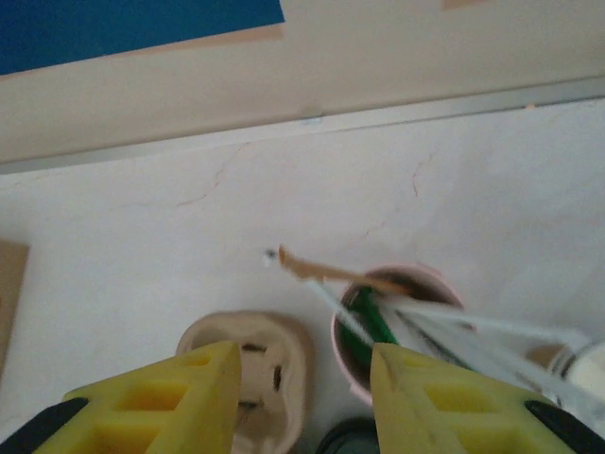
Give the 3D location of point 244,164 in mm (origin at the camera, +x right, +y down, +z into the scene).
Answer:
(-65, -72, 427)

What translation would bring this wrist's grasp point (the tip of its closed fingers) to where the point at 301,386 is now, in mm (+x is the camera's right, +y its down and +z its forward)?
(-1, 84, 180)

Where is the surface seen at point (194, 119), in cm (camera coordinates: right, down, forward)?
(-12.8, -12.9, 44.4)

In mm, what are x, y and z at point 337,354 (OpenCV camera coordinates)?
(25, 86, 251)

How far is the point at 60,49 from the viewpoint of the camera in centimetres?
32.4

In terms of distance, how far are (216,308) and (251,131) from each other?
20.9 cm

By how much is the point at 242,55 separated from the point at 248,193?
143 mm

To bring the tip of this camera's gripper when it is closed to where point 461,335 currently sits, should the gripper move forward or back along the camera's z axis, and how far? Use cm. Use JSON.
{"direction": "forward", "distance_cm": 13.4}

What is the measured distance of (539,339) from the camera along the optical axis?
0.326 m

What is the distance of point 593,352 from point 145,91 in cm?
43.7

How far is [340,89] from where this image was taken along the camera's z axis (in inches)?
15.83

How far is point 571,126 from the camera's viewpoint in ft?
1.234

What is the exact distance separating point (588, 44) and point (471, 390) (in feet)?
1.392

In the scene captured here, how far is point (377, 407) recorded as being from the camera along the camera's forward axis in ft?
0.285

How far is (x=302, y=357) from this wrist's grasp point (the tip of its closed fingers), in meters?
0.194

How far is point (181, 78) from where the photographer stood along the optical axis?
0.370 meters

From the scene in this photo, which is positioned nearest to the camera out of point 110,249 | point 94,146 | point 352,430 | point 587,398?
point 587,398

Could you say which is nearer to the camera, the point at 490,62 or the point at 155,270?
the point at 490,62

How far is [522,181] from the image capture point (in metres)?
0.370

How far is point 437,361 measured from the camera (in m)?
0.080

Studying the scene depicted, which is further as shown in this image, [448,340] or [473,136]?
[473,136]

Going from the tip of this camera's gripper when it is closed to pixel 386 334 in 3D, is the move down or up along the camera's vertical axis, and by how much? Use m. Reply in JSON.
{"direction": "down", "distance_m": 0.046}

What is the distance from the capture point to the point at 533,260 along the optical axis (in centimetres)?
34.9

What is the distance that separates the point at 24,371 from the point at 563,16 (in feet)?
2.109

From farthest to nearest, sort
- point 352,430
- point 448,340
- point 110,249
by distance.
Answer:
point 110,249
point 352,430
point 448,340

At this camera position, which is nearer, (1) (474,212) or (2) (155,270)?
(1) (474,212)

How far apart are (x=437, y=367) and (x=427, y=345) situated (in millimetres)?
186
